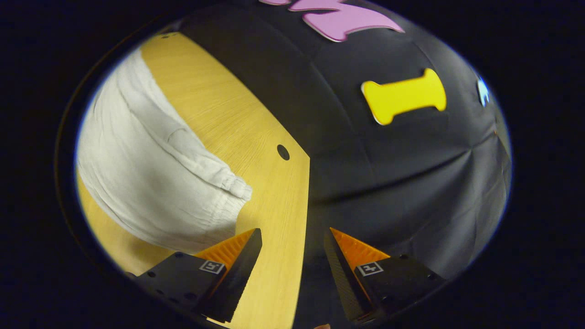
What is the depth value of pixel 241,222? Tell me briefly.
In this image, the depth of pixel 241,222 is roughly 22 cm.
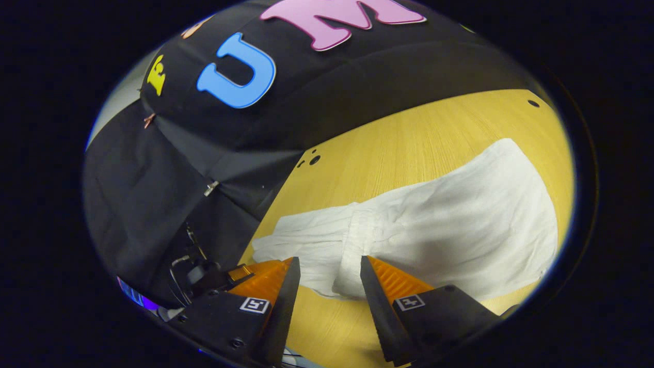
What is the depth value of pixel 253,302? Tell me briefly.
In this image, the depth of pixel 253,302 is roughly 6 cm.
